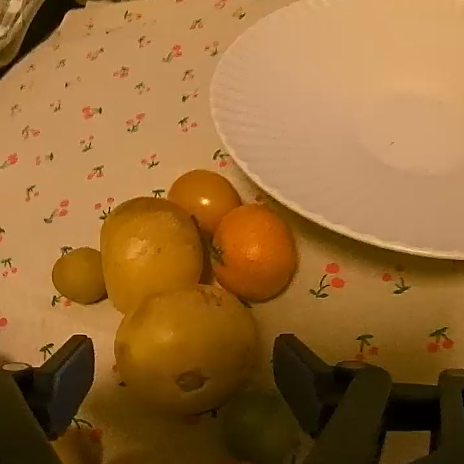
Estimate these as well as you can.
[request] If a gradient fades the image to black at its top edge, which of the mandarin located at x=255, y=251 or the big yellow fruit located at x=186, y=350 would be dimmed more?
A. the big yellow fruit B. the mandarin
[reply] B
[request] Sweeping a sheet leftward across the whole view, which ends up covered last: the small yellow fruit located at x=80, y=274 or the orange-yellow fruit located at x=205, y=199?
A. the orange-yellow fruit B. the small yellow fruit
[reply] B
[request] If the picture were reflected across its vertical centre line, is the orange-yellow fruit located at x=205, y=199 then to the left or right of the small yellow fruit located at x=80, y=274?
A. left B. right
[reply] A
